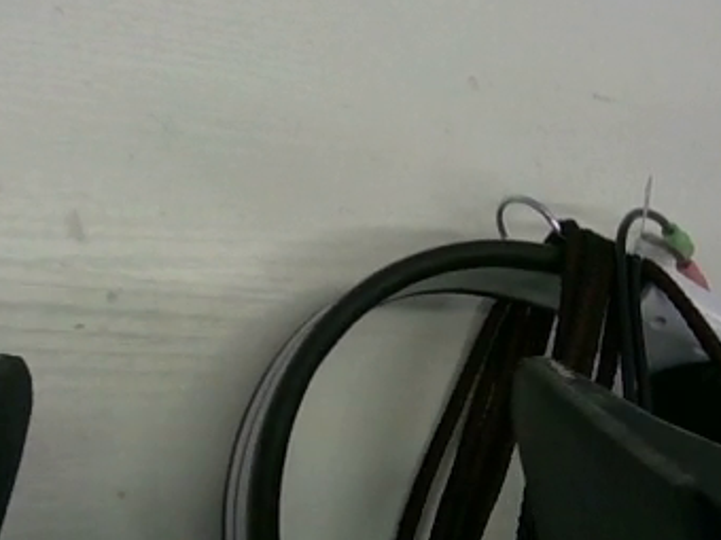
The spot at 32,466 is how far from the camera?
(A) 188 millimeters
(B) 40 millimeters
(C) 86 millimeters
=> (A)
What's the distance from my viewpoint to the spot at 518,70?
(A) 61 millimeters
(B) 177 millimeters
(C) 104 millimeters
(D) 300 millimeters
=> (D)
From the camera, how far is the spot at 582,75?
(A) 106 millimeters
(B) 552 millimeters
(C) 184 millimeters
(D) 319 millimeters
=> (D)
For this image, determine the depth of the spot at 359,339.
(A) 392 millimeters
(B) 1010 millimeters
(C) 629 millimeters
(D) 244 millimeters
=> (D)
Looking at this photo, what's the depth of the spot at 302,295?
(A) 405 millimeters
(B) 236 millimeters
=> (B)
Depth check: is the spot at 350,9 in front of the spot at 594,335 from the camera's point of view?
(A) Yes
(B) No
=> (B)
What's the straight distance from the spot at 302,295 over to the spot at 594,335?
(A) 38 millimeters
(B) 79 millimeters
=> (B)
